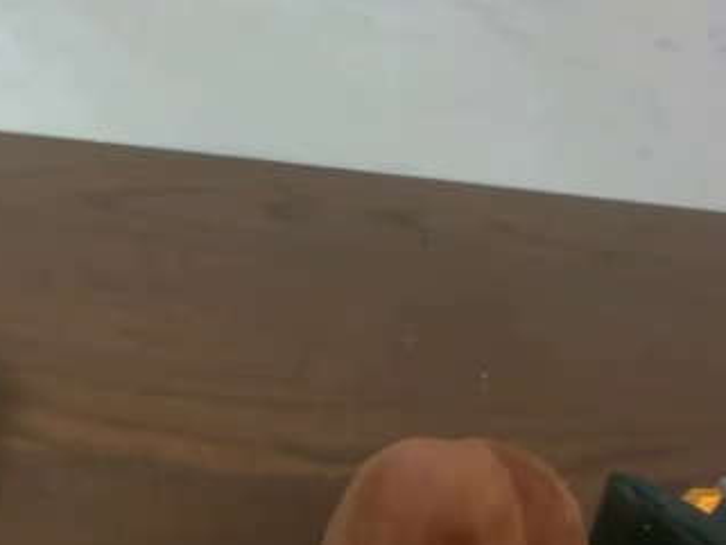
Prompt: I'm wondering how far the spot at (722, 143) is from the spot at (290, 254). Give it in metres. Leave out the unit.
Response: 0.373

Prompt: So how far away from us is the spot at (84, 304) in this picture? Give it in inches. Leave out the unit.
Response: 15.7

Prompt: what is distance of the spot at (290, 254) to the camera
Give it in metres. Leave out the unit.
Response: 0.482

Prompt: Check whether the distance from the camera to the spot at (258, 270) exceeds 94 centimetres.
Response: no

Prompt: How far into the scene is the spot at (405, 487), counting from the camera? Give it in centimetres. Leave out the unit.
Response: 22.8

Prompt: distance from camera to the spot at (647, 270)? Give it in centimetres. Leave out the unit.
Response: 55.1

